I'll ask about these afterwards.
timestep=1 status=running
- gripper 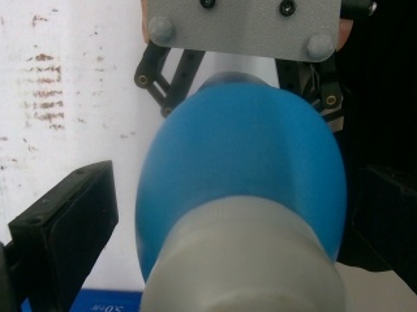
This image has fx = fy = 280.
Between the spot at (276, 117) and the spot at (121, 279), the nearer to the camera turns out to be the spot at (276, 117).
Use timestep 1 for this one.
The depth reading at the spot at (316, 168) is 10.0 cm.
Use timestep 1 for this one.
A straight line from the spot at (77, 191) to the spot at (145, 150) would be 23.1 cm long.
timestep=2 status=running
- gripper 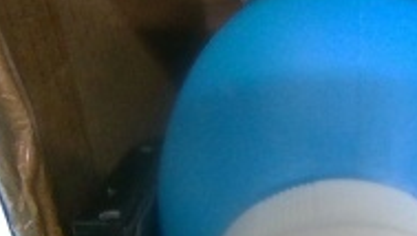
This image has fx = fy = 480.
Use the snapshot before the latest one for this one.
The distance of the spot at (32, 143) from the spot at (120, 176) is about 10.0 cm.
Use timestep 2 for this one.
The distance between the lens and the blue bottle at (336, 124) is 6.8 cm.
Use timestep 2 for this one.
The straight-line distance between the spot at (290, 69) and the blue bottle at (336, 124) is 1.0 cm.
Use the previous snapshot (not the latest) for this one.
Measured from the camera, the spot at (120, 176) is 31.0 cm away.
